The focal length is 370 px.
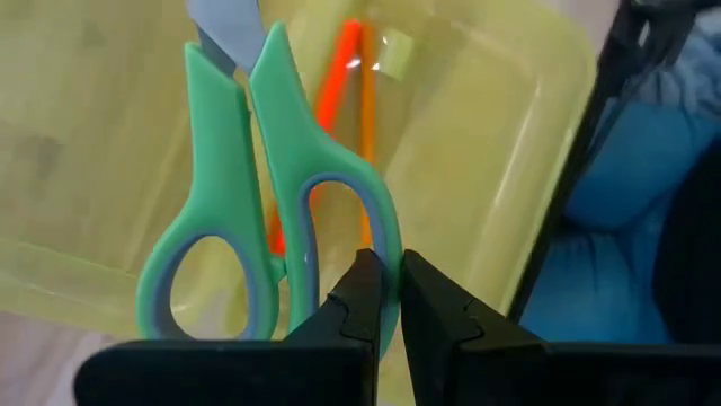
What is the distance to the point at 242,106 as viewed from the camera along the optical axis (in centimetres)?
9.7

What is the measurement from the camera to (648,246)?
1.878 ft

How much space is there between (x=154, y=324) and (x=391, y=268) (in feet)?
0.233

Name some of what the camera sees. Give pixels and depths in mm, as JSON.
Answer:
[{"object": "scissors", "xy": [381, 244], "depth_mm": 99}]

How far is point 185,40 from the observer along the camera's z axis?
178 mm

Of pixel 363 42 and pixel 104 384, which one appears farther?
pixel 363 42

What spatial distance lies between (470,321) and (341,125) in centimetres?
15.9

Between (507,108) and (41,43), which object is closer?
(41,43)

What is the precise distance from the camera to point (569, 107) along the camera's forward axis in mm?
263

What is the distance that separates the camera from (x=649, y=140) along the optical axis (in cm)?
55.9

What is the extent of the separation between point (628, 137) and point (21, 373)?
0.711 meters

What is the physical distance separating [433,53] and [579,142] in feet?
0.443

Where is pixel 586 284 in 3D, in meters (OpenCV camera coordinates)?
(0.346, 0.121, 0.560)

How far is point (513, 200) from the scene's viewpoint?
0.845ft

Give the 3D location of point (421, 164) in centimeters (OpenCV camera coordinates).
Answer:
(3.7, -2.7, 23.0)

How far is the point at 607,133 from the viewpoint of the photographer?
0.900 ft

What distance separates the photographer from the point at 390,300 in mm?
97

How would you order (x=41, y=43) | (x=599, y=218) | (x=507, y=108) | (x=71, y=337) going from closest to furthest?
(x=41, y=43) < (x=71, y=337) < (x=507, y=108) < (x=599, y=218)
